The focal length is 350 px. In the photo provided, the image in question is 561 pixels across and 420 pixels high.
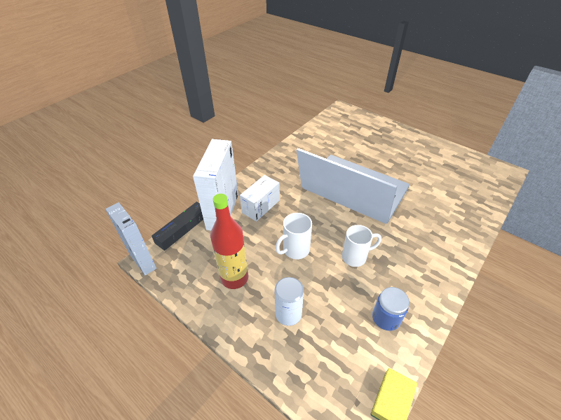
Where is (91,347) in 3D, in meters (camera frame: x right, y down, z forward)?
(-0.856, 0.624, 1.590)

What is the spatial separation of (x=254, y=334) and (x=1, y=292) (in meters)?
1.657

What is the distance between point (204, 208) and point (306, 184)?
0.351 metres

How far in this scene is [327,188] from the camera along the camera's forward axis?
110.9cm

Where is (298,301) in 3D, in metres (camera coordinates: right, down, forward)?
(0.040, 0.203, 0.781)

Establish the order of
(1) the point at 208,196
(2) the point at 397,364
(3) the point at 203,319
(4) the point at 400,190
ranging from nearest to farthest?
(2) the point at 397,364 → (3) the point at 203,319 → (1) the point at 208,196 → (4) the point at 400,190

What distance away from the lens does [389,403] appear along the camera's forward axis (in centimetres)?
70.8

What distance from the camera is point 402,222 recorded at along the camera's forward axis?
1086mm

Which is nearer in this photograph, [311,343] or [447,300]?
[311,343]

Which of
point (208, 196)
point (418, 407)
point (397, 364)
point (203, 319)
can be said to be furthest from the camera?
point (418, 407)

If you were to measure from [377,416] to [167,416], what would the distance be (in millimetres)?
1026

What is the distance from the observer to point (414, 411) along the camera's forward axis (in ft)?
4.606

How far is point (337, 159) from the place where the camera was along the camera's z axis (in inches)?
50.59

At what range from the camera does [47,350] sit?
5.194ft

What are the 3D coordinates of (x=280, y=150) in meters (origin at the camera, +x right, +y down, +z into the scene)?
(-0.001, -0.226, 1.341)

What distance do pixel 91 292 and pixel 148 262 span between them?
1074mm

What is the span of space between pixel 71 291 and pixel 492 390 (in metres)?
1.999

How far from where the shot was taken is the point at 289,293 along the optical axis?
78.3 centimetres

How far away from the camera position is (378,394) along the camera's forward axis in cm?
73.3

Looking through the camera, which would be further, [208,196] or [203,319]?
[208,196]

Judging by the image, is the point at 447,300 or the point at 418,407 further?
the point at 418,407

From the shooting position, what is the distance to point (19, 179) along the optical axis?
238.4 centimetres

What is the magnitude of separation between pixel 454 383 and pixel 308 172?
1131mm
